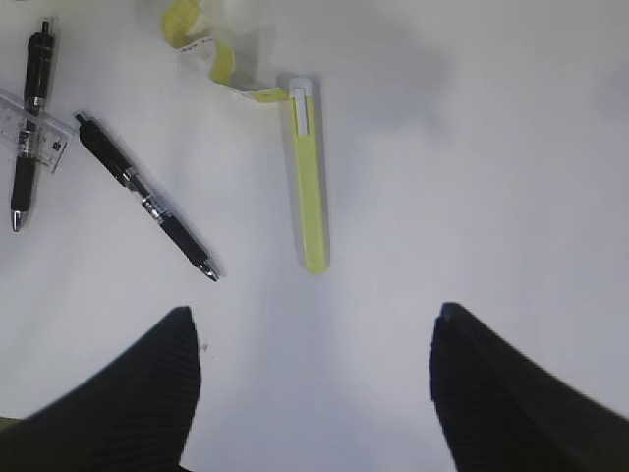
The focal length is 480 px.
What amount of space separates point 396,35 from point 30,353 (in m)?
0.35

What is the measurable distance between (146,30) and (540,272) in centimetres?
30.4

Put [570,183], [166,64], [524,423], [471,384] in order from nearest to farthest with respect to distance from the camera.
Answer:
[524,423]
[471,384]
[570,183]
[166,64]

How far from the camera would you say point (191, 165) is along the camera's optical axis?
0.33 m

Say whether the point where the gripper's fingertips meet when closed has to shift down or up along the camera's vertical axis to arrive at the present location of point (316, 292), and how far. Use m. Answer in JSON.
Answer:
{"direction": "down", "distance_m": 0.027}

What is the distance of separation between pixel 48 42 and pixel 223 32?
12.0 centimetres

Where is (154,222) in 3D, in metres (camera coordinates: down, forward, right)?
(0.004, 0.341, -0.114)

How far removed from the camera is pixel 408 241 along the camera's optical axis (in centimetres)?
32.0

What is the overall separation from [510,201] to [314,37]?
16.4 cm

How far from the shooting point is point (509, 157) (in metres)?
0.31

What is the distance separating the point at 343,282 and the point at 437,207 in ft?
0.26

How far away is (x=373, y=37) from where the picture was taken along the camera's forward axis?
0.31 m

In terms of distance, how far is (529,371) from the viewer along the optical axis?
0.09 m

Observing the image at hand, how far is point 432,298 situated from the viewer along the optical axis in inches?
12.70

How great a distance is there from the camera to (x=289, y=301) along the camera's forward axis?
335 mm

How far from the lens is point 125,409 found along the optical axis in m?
0.08

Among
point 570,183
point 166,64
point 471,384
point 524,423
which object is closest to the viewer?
point 524,423

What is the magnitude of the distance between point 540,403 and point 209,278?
0.29 m

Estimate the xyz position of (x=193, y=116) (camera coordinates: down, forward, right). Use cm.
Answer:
(-6.8, 32.9, -8.4)

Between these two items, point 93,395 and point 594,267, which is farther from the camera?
point 594,267

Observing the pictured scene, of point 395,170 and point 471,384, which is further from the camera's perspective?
point 395,170

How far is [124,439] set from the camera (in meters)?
0.08

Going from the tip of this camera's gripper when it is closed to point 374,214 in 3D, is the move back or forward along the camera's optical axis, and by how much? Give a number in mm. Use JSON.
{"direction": "forward", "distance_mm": 200}

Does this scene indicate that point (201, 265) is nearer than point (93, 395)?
No

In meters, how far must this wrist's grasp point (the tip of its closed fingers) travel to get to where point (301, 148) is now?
0.20

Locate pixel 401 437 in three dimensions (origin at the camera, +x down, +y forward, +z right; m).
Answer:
(0.152, 0.336, 0.059)

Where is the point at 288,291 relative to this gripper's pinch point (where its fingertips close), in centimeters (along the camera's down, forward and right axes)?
(2.6, 21.3, -1.8)
